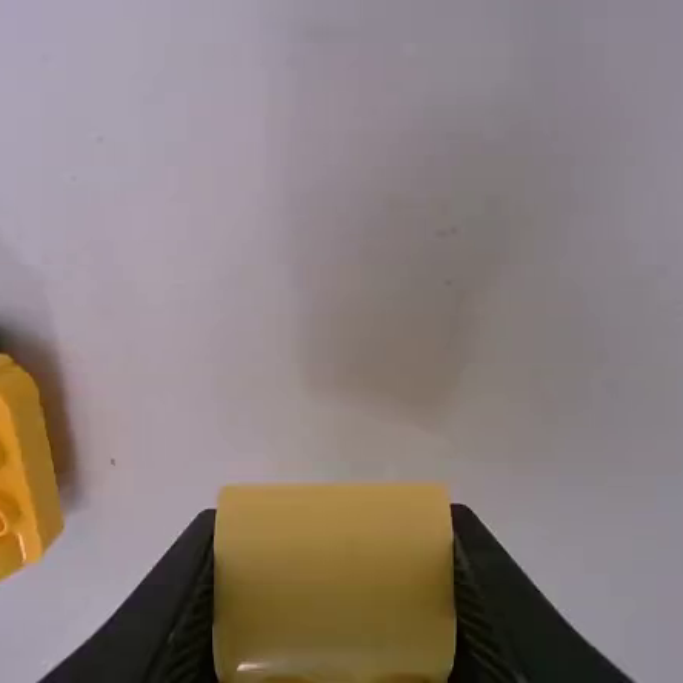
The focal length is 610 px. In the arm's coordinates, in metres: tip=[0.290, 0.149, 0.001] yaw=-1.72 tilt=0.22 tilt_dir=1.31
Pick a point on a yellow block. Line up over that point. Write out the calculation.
Yellow block: pixel (334, 582)
Going straight down, the gripper lands at: (343, 542)
Offset right in the picture ≈ 0.003 m
Offset up in the picture ≈ 0.009 m (as if seen from straight overhead; perspective puts the point's pixel below the landing spot)
Picture right, in the arm's axes = (cos(yaw), sin(yaw)) = (cos(-1.72), sin(-1.72)) = (-0.149, -0.989)
Picture up, in the arm's axes = (-sin(yaw), cos(yaw)) = (0.989, -0.149)
Move = offset right · picture right + offset up · picture up = 0.003 · (-0.149, -0.989) + 0.009 · (0.989, -0.149) = (0.008, -0.004) m
Target = tip + move = (0.290, 0.149) + (0.008, -0.004) = (0.298, 0.145) m
Distance to move = √(0.008² + (-0.004)²) = 0.009 m
Already lined up (within 0.02 m)? 0.009 < 0.02, so yes
